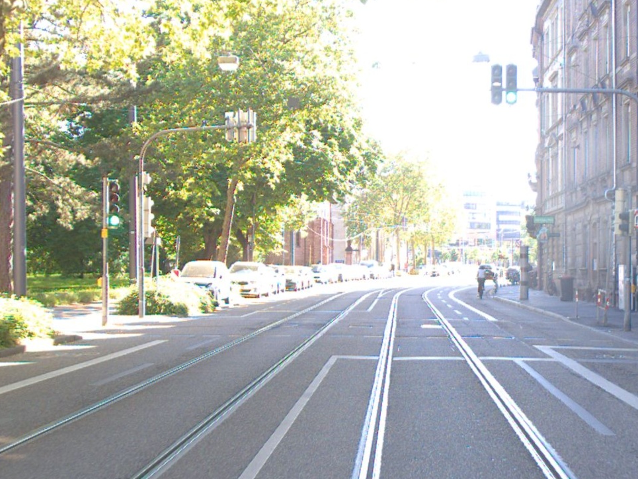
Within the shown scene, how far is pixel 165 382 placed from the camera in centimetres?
1452

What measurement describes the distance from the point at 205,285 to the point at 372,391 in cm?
2753

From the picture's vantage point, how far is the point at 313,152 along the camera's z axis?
2482 inches

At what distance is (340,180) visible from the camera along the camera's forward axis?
66315 millimetres

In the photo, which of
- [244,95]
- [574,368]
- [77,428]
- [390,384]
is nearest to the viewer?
[77,428]

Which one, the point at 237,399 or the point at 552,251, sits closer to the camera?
the point at 237,399

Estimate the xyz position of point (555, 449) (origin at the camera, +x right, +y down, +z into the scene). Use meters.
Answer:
(1.96, 1.66, 8.69)

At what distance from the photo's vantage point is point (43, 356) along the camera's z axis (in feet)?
61.7

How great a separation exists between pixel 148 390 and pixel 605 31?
31882 millimetres

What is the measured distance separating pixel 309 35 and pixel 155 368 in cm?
3086

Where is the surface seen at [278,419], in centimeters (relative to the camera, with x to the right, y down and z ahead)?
(-39, 172, 1072)

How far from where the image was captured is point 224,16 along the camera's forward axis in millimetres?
24741

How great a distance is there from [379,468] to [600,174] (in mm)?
34414

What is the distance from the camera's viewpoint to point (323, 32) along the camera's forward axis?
44.8m

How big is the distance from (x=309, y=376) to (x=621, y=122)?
2604cm

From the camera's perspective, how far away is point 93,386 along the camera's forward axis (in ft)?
46.0

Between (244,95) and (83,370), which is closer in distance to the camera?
(83,370)

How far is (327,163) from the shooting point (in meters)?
62.1

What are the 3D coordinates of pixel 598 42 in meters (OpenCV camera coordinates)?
(11.17, -7.54, 42.01)

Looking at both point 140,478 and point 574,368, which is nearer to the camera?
point 140,478

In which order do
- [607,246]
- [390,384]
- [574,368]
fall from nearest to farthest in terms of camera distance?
1. [390,384]
2. [574,368]
3. [607,246]

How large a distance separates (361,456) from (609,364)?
28.9ft

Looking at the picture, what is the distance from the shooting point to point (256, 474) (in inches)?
312
